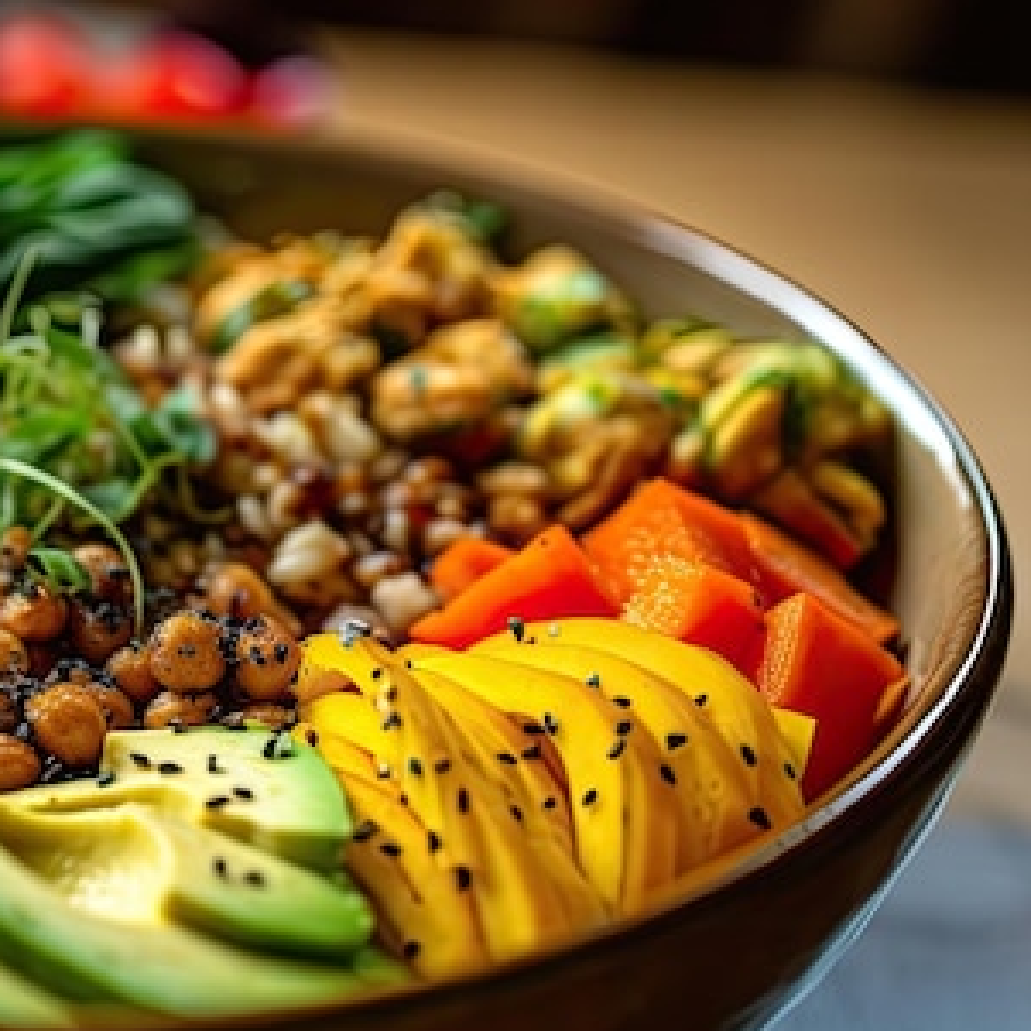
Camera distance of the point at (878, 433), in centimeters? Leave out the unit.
51.4
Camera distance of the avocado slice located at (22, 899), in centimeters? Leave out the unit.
40.3
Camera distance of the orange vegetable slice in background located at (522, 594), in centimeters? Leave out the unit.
48.9
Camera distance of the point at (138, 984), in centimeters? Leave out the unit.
39.4
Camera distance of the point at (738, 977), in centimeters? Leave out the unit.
41.1
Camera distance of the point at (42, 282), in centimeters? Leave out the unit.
56.4
